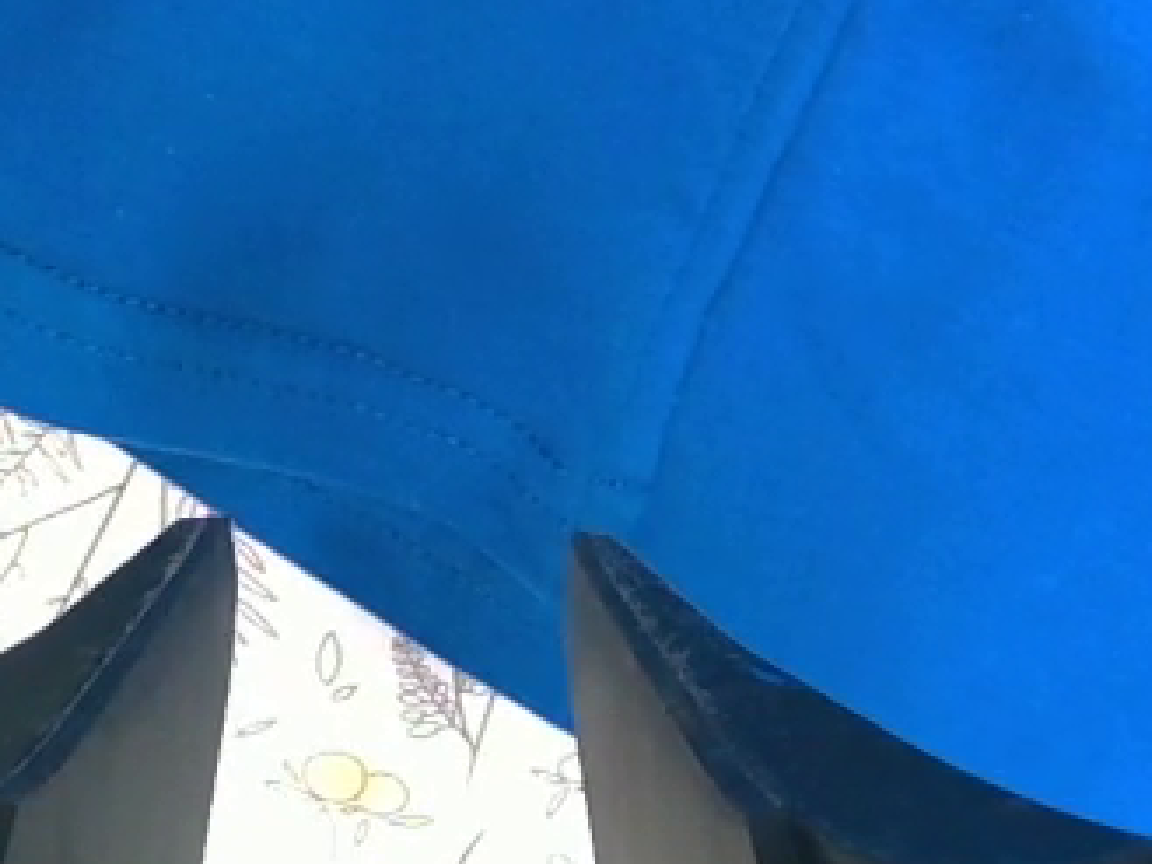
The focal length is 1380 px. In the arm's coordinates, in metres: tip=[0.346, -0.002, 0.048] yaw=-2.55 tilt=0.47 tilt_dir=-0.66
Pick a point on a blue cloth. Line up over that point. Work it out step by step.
Blue cloth: at (835, 71)
Where the gripper would land: (422, 469)
Gap right in the image ≈ 0.043 m
Gap up in the image ≈ 0.048 m
Image right, in the arm's axes = (cos(yaw), sin(yaw)) = (cos(-2.55), sin(-2.55)) = (-0.830, -0.558)
Image up, in the arm's axes = (-sin(yaw), cos(yaw)) = (0.558, -0.830)
Move = gap right * image right + gap up * image up = 0.043 * (-0.830, -0.558) + 0.048 * (0.558, -0.830) = (-0.009, -0.064) m
Target = tip + move = (0.346, -0.002) + (-0.009, -0.064) = (0.337, -0.066) m
Distance to move = sqrt((-0.009)^2 + (-0.064)^2) = 0.065 m
Lined up to begin with (within 0.02 m)? 0.065 >= 0.02, so no
